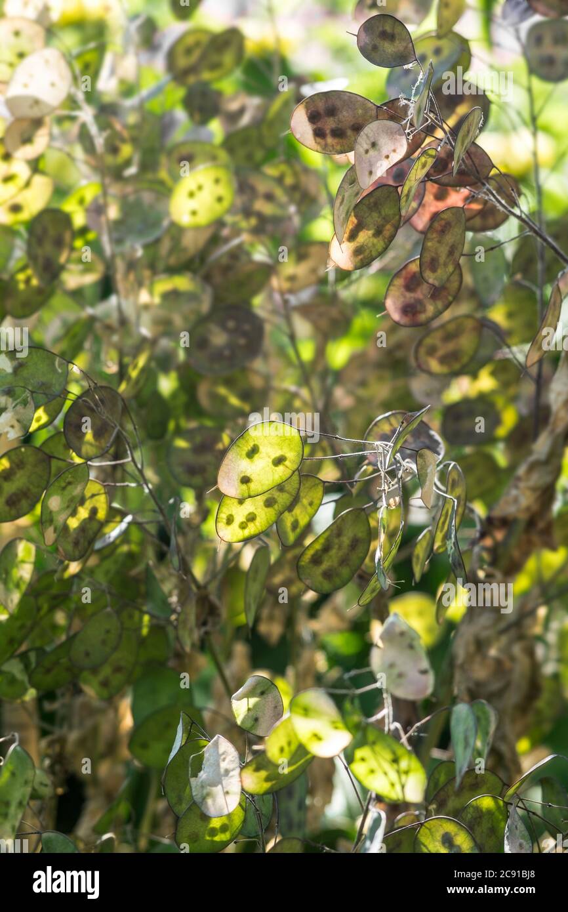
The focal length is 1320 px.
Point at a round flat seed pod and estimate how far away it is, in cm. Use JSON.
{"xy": [336, 553], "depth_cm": 62.2}
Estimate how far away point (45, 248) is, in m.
0.799
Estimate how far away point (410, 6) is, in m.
0.800
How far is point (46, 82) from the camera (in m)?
0.759
